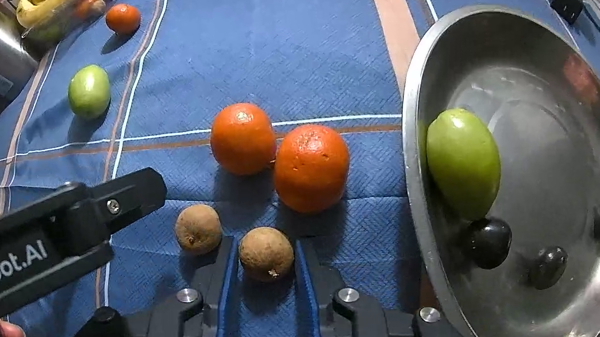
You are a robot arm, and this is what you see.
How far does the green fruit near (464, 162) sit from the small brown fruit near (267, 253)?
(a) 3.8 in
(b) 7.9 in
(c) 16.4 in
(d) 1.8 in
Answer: a
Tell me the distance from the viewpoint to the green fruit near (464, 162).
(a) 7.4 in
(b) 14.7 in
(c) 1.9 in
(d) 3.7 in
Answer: d
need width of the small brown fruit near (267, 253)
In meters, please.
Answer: 0.024 m.
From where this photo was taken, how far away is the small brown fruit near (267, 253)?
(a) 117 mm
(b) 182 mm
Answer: a
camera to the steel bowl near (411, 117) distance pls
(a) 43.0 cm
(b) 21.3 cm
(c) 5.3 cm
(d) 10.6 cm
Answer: d
